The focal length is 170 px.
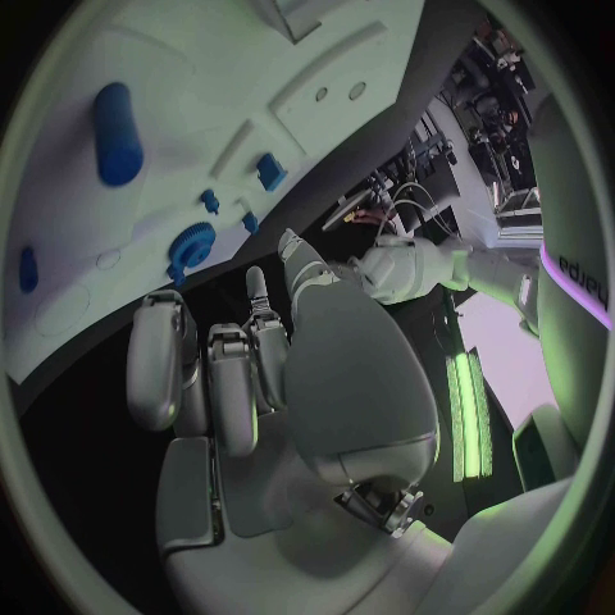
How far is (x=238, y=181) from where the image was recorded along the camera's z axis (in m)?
0.148

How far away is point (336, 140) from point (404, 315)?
2.857 m

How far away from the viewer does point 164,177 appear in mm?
85

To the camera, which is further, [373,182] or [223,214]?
[373,182]

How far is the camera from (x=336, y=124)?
162 mm

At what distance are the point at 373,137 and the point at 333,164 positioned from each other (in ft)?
0.328

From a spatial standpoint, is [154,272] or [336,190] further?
[336,190]

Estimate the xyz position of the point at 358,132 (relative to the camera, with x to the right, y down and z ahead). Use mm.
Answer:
(90, -228, 221)

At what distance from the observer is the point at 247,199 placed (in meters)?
0.205

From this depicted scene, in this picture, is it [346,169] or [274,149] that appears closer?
[274,149]

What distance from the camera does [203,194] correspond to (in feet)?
0.441

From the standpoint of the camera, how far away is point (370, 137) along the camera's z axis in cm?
26.2

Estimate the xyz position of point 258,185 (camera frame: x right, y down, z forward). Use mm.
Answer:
(-52, -113, 179)

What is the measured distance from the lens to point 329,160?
26.1cm

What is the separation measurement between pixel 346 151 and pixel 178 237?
29.6 centimetres

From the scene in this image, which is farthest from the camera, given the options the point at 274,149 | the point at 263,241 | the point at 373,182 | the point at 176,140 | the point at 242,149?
the point at 373,182

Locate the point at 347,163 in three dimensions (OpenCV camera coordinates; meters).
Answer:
(0.098, -0.252, 0.324)

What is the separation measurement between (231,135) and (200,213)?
3.17 inches

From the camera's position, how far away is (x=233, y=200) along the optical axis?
18.4 centimetres

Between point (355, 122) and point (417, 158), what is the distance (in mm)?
1388

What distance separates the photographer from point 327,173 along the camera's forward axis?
0.309m

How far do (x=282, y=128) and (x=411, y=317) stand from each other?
9.444 feet

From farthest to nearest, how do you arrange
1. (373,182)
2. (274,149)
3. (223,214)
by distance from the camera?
(373,182) → (223,214) → (274,149)
